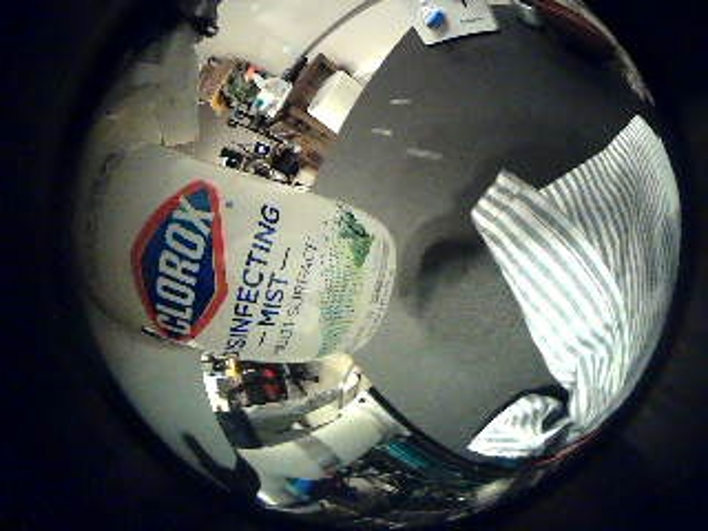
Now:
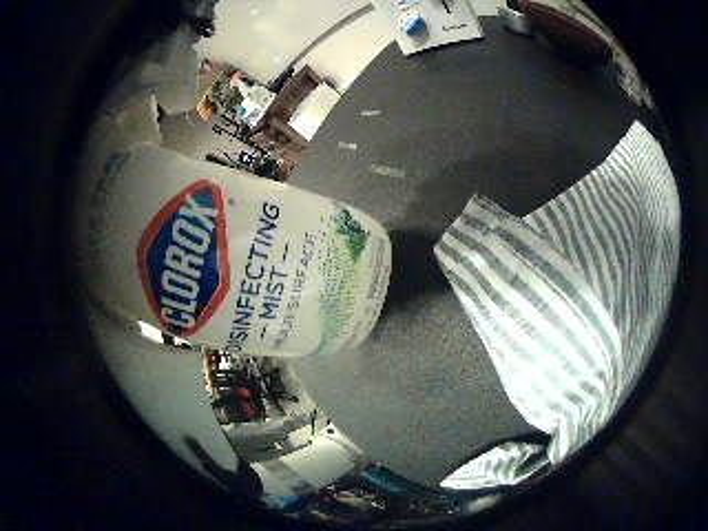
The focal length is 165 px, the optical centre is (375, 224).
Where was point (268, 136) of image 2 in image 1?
[288, 124]
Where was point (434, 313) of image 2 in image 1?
[470, 269]
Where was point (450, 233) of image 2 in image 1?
[485, 198]
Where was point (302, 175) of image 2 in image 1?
[335, 160]
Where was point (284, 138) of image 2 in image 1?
[303, 126]
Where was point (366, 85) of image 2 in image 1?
[390, 74]
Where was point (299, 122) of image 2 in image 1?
[319, 110]
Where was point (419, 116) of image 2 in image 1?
[447, 103]
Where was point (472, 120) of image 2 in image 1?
[494, 108]
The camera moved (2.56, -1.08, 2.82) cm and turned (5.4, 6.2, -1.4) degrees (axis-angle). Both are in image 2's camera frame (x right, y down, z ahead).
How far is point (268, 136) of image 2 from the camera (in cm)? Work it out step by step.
Match in image 1: (288, 124)
Lens distortion: too large to triangulate
Estimated depth ≈ 76.1 cm
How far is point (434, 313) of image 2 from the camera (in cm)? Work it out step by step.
Match in image 1: (470, 269)
Lens distortion: too large to triangulate
Estimated depth ≈ 11.0 cm
